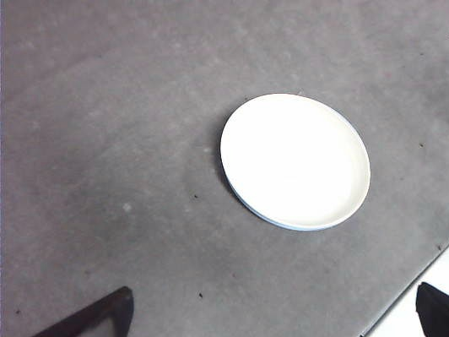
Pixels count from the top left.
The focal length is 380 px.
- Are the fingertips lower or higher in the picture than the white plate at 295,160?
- lower
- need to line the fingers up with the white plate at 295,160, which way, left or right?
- right
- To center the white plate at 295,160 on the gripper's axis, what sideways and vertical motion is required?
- 0.025 metres right and 0.055 metres down
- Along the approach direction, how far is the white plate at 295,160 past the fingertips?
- approx. 0.400 metres
